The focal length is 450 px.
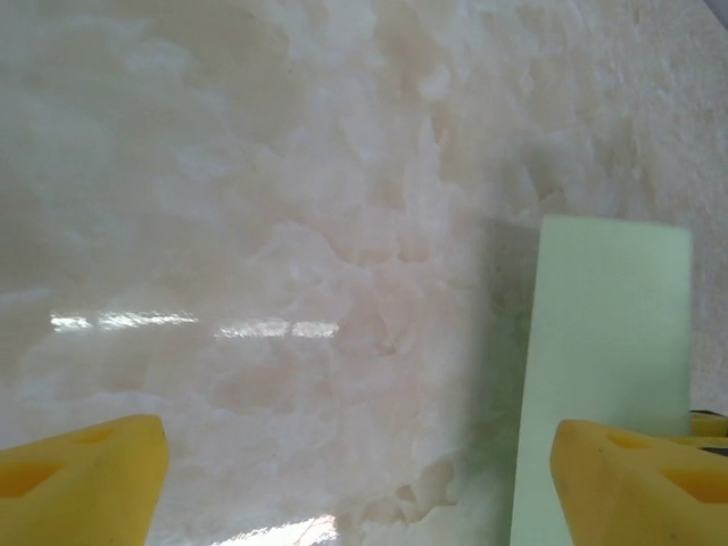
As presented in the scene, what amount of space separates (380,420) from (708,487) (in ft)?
0.48

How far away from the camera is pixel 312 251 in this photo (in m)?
0.18

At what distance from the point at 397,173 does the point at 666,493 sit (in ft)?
0.56

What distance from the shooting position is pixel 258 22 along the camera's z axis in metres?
0.17

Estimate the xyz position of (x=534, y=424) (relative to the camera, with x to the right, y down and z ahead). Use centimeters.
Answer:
(8.1, 6.7, 20.2)

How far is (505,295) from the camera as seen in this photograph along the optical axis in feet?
0.85

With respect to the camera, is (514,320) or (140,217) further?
(514,320)

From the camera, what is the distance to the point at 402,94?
0.21 meters

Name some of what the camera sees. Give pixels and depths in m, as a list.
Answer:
- paper (603, 341): 0.197 m

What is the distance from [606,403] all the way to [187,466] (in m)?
0.17

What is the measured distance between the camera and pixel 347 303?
0.20 metres

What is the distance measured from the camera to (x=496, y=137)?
0.835 ft

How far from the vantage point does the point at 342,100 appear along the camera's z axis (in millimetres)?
192

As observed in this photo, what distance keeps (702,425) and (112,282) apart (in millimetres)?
241

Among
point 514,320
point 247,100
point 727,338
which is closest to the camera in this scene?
point 247,100

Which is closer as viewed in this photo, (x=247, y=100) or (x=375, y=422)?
(x=247, y=100)

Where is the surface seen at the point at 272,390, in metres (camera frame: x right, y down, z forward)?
(-0.033, 0.044, 0.174)

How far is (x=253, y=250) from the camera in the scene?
0.553 ft
